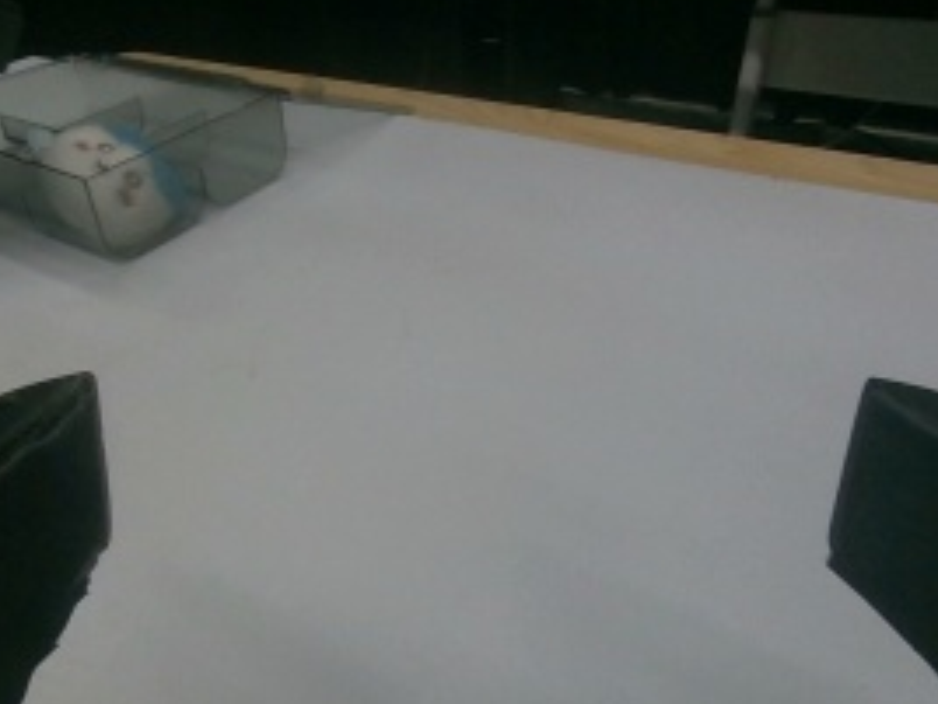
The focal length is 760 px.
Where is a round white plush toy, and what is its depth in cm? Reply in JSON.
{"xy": [110, 187], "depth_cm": 32.7}
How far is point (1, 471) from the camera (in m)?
0.066
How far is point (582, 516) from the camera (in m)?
0.215
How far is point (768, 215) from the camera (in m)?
0.346
